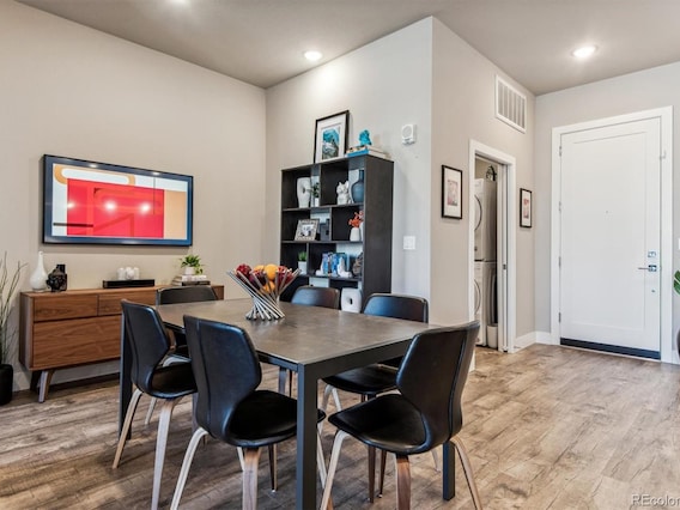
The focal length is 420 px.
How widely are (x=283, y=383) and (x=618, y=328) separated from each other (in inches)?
158

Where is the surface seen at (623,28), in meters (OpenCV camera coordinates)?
(2.40, -1.92, 3.62)

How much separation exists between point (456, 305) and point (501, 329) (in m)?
1.30

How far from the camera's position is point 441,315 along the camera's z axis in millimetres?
3583

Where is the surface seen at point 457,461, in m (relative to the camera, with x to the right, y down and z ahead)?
(0.61, 1.07, 2.19)

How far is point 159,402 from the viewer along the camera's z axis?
294 centimetres

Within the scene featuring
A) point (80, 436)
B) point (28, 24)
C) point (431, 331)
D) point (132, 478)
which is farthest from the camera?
point (28, 24)

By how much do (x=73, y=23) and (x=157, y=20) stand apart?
0.71 meters

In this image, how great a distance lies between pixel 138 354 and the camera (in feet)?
6.05

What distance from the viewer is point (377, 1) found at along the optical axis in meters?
3.19

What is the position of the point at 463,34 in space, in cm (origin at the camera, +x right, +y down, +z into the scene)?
(108, -194, 370)

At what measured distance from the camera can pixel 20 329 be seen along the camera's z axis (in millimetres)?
3104

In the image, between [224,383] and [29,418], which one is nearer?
[224,383]

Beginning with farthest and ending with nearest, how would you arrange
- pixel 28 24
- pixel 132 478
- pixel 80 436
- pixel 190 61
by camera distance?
pixel 190 61
pixel 28 24
pixel 80 436
pixel 132 478

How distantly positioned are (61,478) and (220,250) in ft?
8.98

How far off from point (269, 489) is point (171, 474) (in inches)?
19.5

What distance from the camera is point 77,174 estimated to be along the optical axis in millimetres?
3380

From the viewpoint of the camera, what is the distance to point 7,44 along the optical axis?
308 cm

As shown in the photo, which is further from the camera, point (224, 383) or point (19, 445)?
point (19, 445)

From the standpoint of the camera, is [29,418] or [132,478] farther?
[29,418]

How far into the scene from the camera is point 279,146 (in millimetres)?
4728

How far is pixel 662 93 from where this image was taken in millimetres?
4380

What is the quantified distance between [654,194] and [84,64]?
5.57 m
